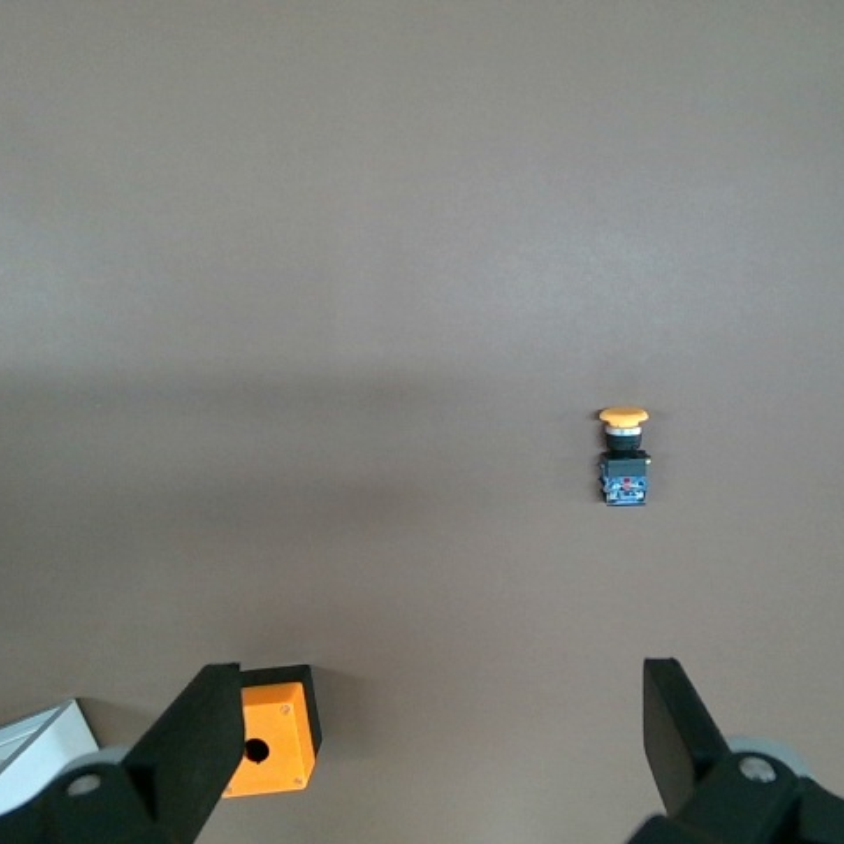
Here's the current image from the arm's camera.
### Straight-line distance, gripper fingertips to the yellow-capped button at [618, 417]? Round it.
The yellow-capped button at [618, 417] sits 40 cm from the gripper's fingertips.

